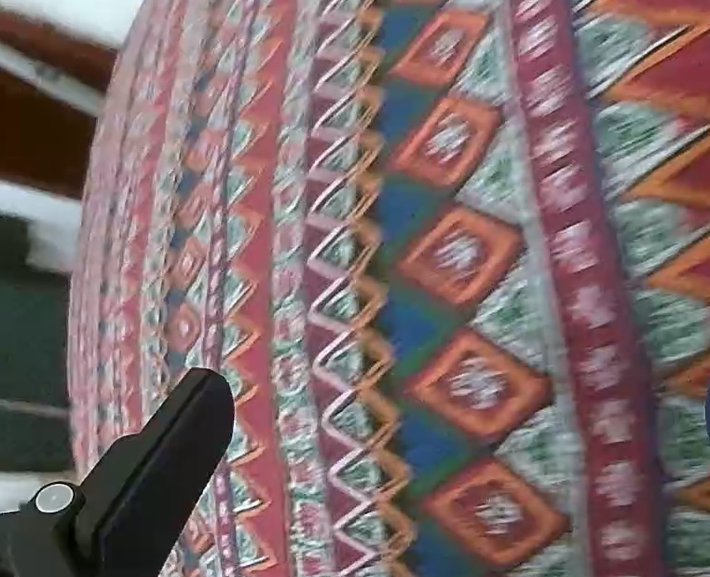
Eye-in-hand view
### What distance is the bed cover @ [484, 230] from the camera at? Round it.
I'd estimate 0.17 metres.

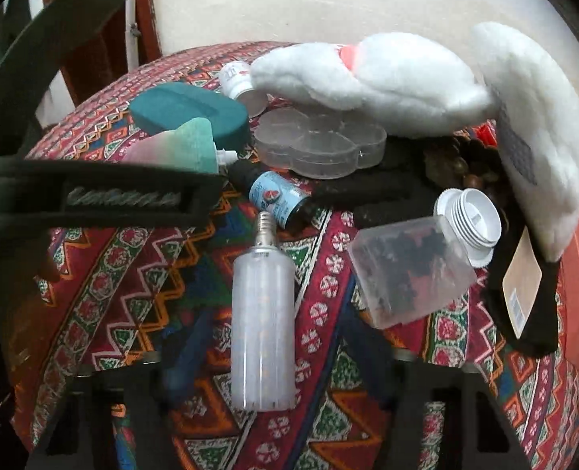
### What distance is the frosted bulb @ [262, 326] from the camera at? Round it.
I'd estimate 0.10 metres.

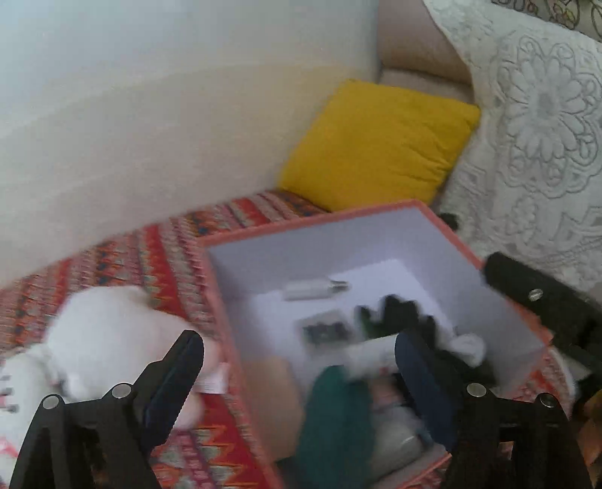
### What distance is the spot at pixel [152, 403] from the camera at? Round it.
I'd estimate 0.05 metres.

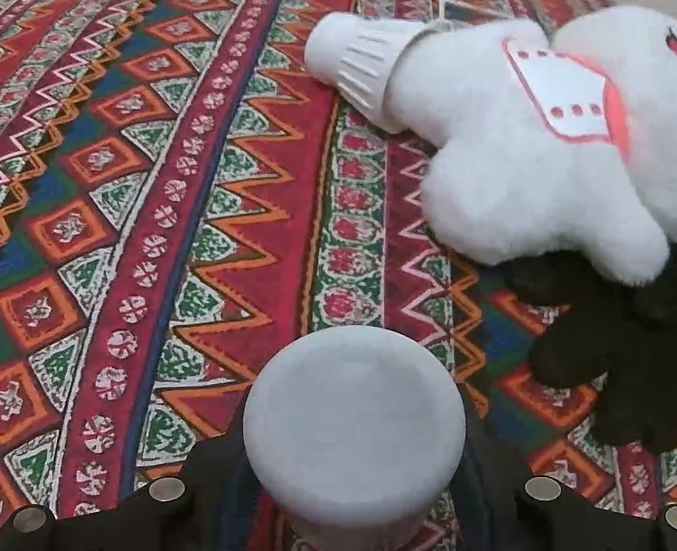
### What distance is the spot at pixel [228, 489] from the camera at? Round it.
I'd estimate 0.08 metres.

